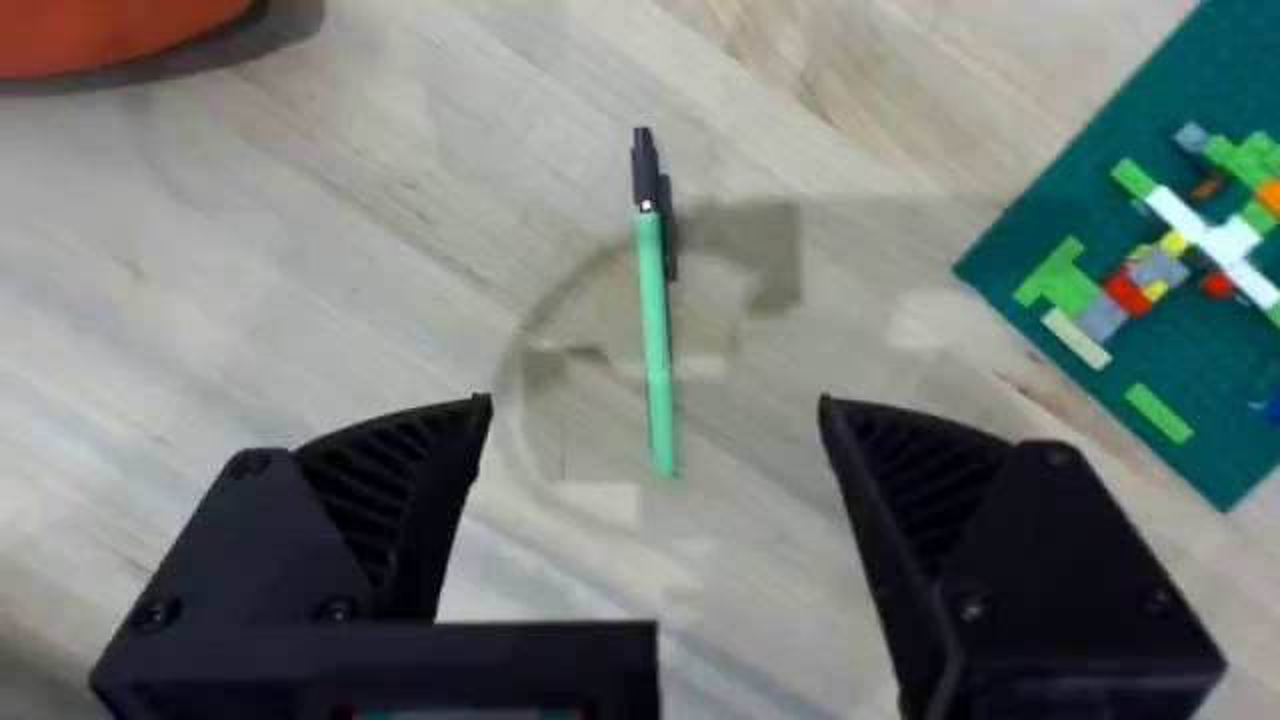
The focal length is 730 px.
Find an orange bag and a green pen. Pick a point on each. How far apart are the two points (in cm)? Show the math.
Orange bag: at (65, 37), depth ~ 26.2 cm
Green pen: at (655, 259), depth ~ 29.8 cm
Gap across the image ~ 22.5 cm
Depth gap = 29.8 - 26.2 = 3.6 cm
Straight-line distance = sqrt(gap across the image**2 + depth gap**2) = sqrt(22.5**2 + 3.6**2) = 22.8 cm
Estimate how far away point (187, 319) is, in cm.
31.9
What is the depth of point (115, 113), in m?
0.304
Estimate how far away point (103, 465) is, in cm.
33.3
